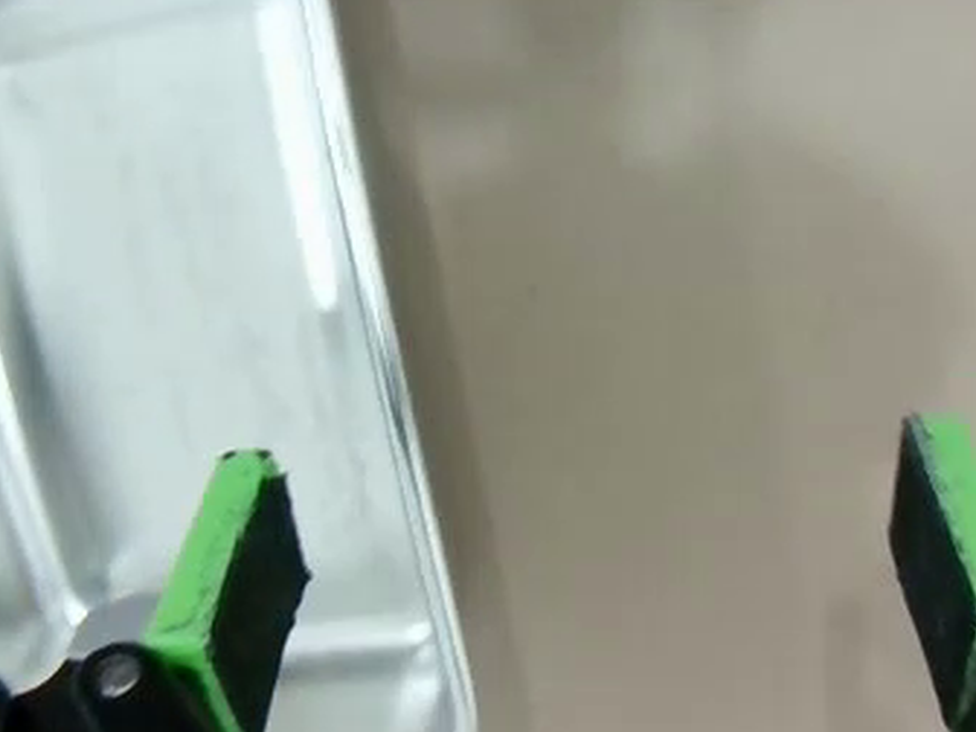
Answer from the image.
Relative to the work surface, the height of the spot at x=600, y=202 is 0 millimetres.
